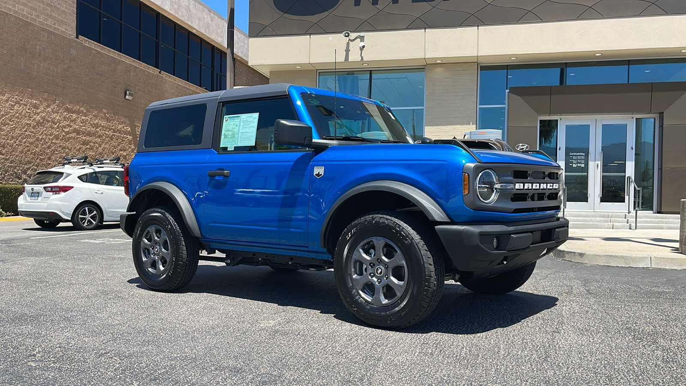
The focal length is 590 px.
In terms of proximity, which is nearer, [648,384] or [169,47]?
[648,384]

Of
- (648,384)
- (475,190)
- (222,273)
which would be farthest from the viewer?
(222,273)

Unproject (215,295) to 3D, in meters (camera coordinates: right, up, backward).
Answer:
(-1.31, -1.05, -6.09)

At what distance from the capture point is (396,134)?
6.10 m

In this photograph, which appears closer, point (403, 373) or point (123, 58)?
point (403, 373)

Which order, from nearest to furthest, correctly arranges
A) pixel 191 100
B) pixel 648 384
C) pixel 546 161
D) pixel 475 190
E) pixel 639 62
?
pixel 648 384 < pixel 475 190 < pixel 546 161 < pixel 191 100 < pixel 639 62

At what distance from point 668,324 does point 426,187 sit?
7.53 ft

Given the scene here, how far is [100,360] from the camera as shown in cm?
382

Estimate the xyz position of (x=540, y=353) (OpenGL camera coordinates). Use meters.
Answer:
(1.34, -1.08, -3.99)

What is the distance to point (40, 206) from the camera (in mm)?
13992

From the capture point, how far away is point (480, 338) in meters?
4.40

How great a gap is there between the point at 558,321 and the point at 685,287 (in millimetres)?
2567

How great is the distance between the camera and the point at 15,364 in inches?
146

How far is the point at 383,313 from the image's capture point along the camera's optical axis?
4559 mm

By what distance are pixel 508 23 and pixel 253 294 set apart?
13.7 m

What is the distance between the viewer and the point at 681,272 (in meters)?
7.92

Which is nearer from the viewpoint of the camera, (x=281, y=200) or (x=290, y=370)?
(x=290, y=370)

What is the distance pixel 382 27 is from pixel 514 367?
15.6 m

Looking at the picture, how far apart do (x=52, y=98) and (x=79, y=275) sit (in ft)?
54.8

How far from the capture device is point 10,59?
19.3 metres

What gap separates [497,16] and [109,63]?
15.8 m

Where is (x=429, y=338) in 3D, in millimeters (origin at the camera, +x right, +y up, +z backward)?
(641, -1080, -4387)

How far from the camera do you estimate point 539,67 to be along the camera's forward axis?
700 inches
